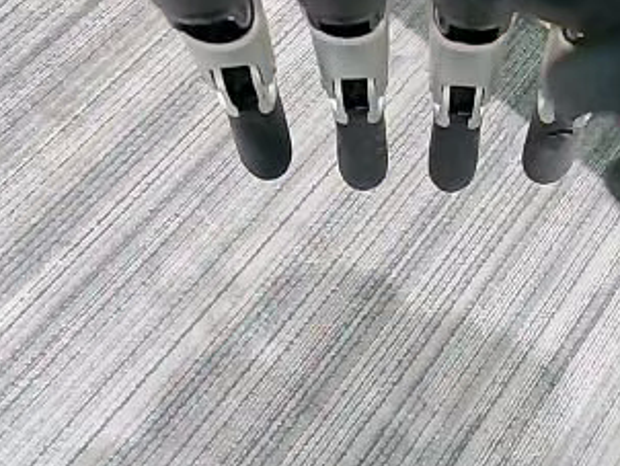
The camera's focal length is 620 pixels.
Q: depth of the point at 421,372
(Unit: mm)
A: Close to 504 mm.
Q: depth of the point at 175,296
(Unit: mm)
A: Close to 536 mm.
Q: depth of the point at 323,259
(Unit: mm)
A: Close to 537 mm.
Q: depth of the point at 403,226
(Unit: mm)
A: Close to 542 mm.
